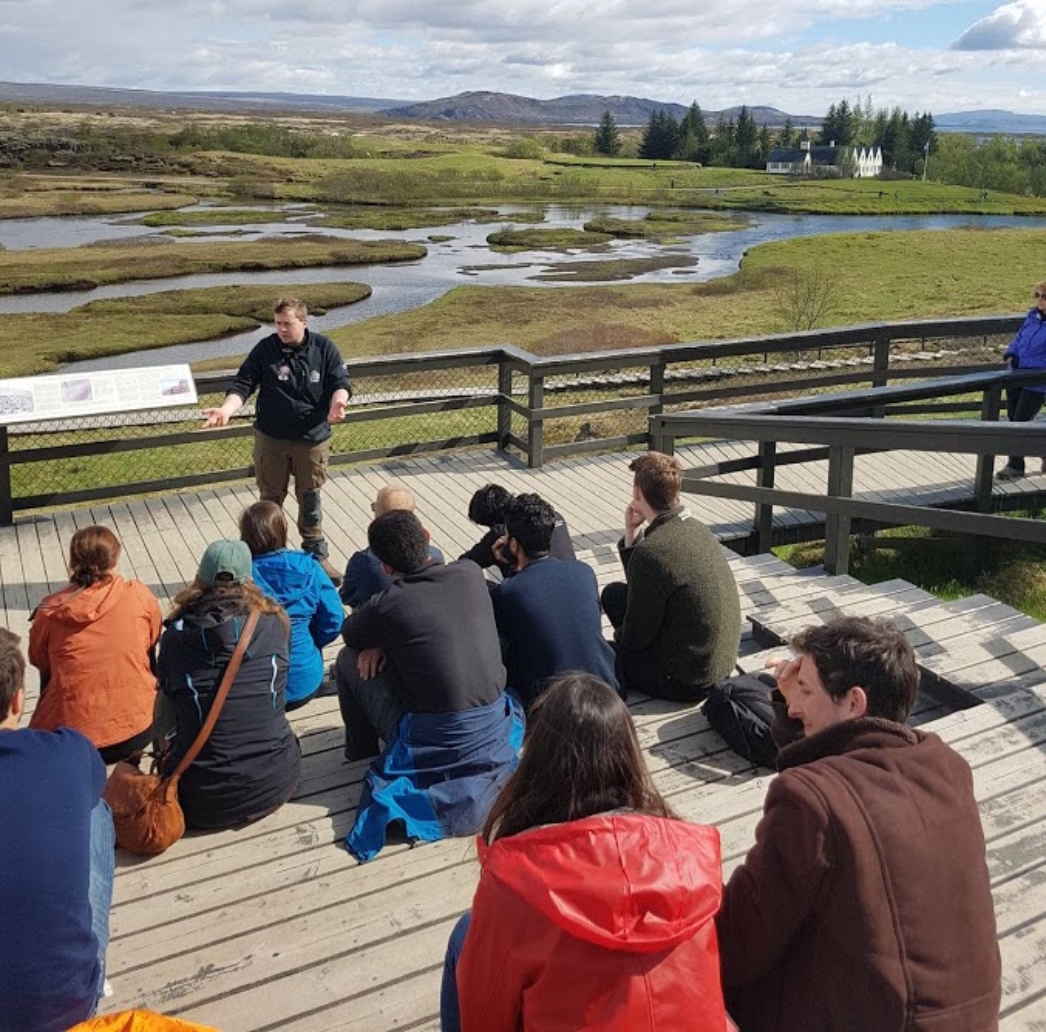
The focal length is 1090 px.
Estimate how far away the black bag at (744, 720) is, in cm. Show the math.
Edge pixels: (756, 671), (756, 767)
True size ≈ 34.7 cm
Size in pixels = 767 - 671 = 96 px
Depth = focal length × true size / size in pixels = 1090 × 34.7 / 96 = 394.0 cm
